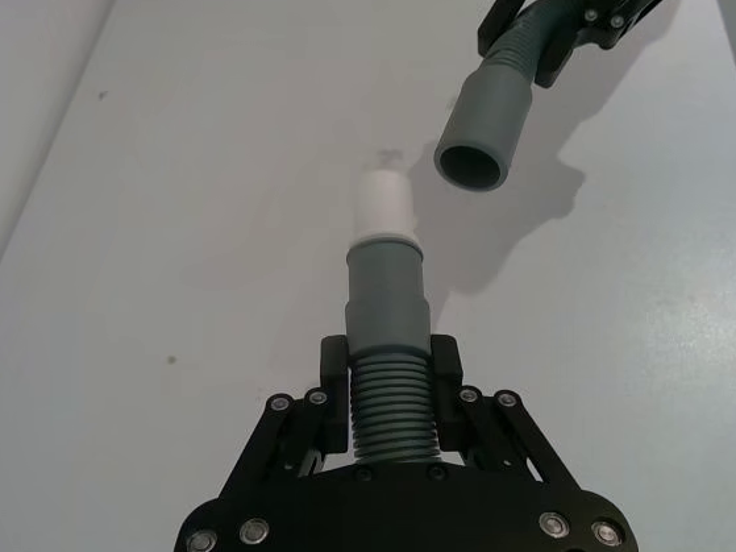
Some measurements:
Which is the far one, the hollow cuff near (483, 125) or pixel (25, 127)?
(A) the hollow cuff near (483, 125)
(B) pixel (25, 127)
B
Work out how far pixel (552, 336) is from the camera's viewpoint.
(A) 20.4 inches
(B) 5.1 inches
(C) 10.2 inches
C
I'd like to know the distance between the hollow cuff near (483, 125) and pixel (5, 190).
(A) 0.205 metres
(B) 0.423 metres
B
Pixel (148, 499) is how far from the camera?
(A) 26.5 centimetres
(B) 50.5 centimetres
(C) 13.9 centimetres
A
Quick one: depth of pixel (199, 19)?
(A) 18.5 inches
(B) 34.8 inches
A
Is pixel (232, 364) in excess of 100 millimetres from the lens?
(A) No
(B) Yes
B
